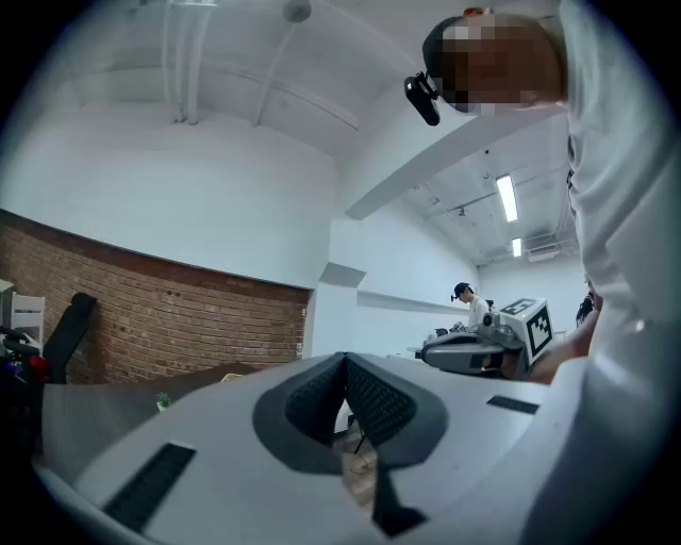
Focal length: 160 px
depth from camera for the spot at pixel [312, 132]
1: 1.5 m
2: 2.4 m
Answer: 1
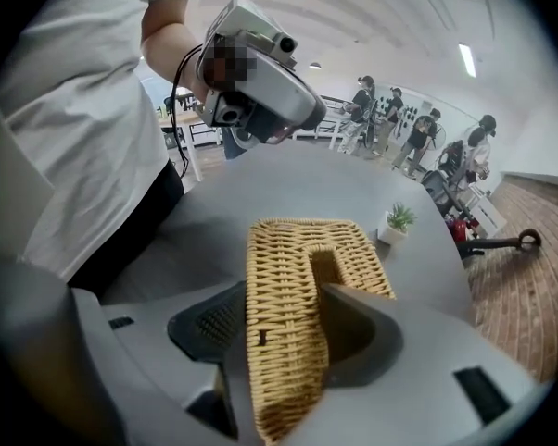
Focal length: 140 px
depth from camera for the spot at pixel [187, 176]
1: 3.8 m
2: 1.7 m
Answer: 2
